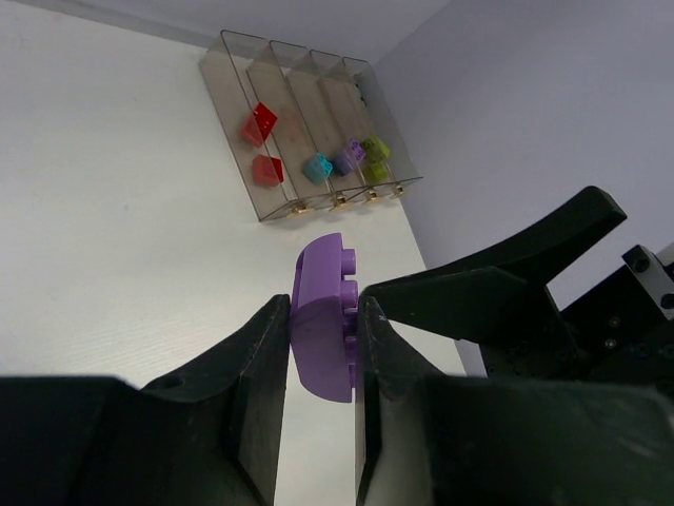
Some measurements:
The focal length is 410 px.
1. What distance is there between point (453,144) and the purple lego at (321,322)? (in cm)
66.6
2. Range to the purple lego at (321,322)? (in cm)
13.0
3. Depth of point (351,452) from the viewer? (in cm)
48.5
4. Camera-wise, point (75,157) or point (185,80), which is closer?
point (75,157)
5. How far from point (351,452) is point (185,80)? (in cm)
48.8
6. Find the distance between point (81,337) and point (472,20). (in cm)
70.7
7. Going by depth from the camera, is point (64,21) the nearer one relative to point (453,144)?
Yes.
